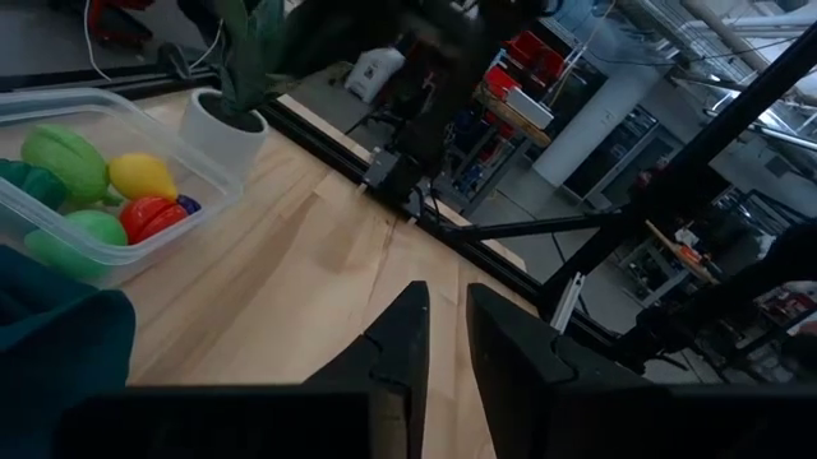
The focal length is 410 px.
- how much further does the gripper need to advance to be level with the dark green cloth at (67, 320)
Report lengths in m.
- 0.107 meters
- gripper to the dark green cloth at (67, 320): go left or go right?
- Left
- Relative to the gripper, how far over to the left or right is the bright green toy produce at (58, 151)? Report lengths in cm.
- Left 29.9 centimeters
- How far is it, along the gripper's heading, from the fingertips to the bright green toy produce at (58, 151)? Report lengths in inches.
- 9.4 inches
